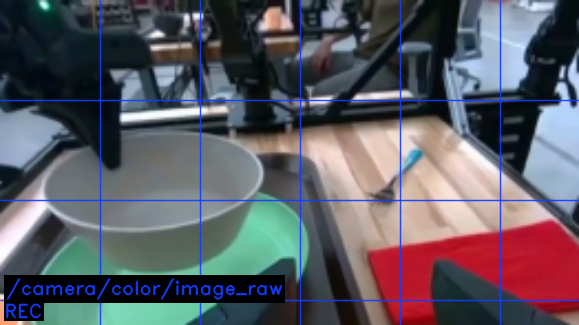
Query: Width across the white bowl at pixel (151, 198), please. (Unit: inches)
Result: Roughly 6.0 inches.
